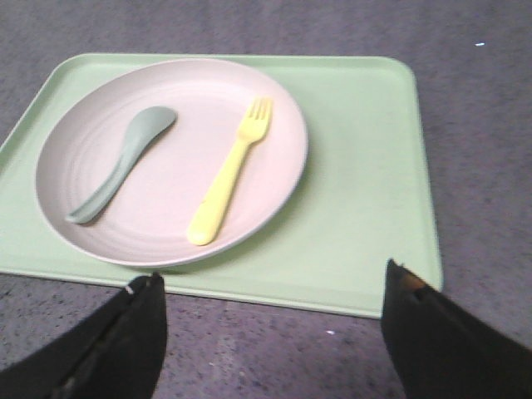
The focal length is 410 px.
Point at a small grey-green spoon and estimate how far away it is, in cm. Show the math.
Pixel: (152, 120)
Endpoints: (71, 221), (164, 107)
Size in the image = sqrt((164 - 71)^2 + (221 - 107)^2) = 147 px
Real size: about 13.6 cm
Depth = focal length * real size / size in the image = 410 * 13.6 / 147 = 37.9 cm
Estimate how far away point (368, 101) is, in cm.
39.4
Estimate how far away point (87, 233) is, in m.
0.32
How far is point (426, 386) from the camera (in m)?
0.09
